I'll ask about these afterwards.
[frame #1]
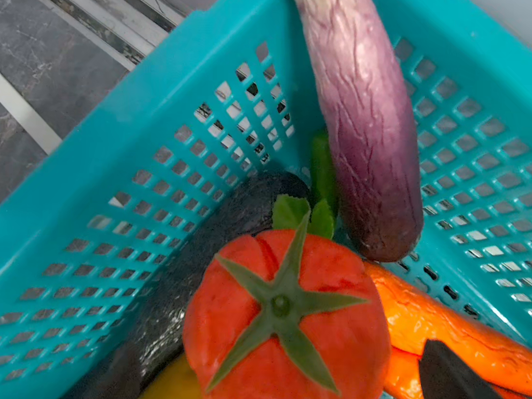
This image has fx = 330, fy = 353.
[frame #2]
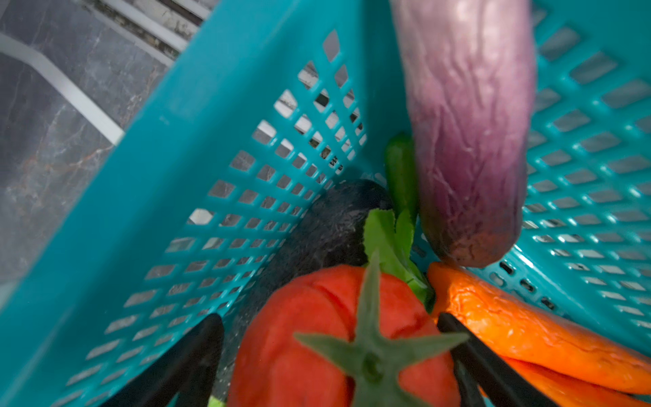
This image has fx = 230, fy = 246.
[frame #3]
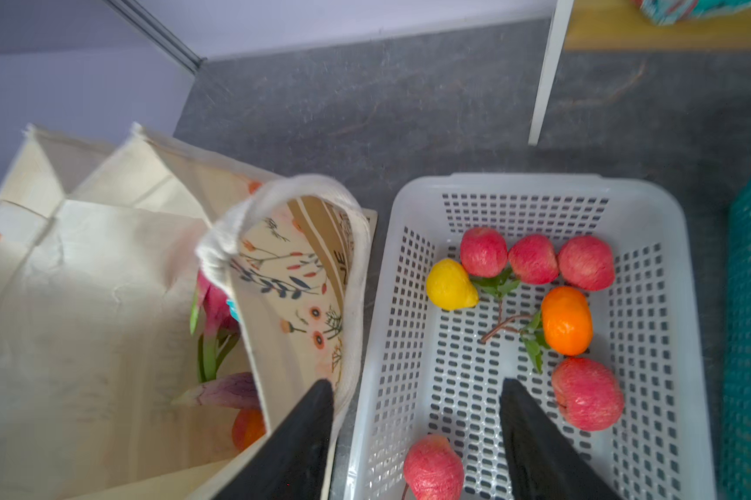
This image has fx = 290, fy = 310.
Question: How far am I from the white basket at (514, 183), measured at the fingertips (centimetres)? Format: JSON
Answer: {"answer_cm": 24.3}

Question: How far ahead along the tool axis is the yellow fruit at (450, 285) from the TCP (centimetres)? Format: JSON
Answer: {"answer_cm": 20.6}

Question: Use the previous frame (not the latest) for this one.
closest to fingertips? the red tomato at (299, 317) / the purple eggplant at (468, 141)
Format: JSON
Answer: {"answer": "red tomato"}

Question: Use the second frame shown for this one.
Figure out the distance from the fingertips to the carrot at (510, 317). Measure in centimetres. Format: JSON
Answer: {"answer_cm": 8.9}

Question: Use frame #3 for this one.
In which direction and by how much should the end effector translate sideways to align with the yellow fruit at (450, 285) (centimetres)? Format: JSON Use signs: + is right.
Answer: {"right_cm": 4.2}

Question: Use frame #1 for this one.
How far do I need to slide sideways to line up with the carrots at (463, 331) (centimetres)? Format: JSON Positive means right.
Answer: {"right_cm": 9.4}

